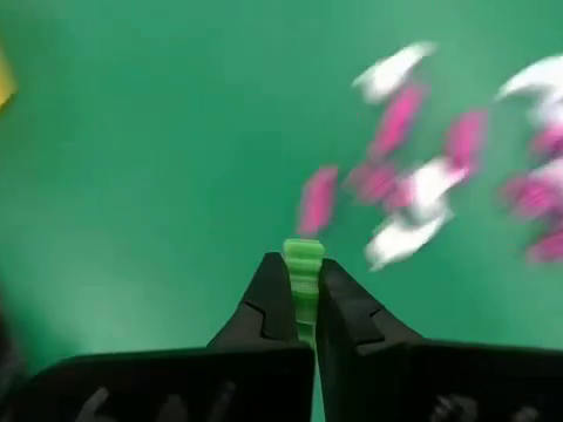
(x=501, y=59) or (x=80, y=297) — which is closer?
(x=501, y=59)

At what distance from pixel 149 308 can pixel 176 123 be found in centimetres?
13.1

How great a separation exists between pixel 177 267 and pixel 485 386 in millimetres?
241

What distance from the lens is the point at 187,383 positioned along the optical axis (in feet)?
0.12

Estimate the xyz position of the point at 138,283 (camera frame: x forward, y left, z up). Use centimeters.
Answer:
(26.7, 10.2, -5.1)

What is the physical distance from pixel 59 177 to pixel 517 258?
0.30 meters

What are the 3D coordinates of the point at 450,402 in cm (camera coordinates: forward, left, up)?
(3.8, -1.7, -1.9)

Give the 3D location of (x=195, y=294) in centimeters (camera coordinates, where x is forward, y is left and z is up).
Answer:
(25.7, 5.9, -5.7)

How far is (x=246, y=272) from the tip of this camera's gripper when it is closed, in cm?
14.0

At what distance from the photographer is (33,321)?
0.30m

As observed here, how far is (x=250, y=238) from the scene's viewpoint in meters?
0.25

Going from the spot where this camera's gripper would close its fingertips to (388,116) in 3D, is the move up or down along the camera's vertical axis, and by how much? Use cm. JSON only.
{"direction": "up", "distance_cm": 7.0}

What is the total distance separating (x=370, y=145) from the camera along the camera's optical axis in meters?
0.22

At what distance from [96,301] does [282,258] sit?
229 millimetres

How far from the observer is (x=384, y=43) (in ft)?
0.69

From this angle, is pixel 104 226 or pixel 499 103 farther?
pixel 104 226

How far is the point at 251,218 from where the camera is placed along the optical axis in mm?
245

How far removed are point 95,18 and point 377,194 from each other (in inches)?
9.06

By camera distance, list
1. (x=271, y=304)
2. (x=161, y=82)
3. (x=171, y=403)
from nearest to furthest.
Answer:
1. (x=171, y=403)
2. (x=271, y=304)
3. (x=161, y=82)

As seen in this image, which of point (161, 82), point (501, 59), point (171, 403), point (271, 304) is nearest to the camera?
point (171, 403)

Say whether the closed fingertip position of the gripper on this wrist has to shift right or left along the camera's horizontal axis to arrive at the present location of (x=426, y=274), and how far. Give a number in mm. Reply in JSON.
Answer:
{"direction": "right", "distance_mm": 72}

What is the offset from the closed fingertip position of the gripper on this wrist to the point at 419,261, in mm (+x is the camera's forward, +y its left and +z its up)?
(102, -69, -9)

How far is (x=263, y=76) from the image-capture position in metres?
0.24

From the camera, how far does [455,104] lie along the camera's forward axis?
0.655ft

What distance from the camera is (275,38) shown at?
232 millimetres

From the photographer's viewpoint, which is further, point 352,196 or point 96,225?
point 96,225

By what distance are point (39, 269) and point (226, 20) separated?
23.5 cm
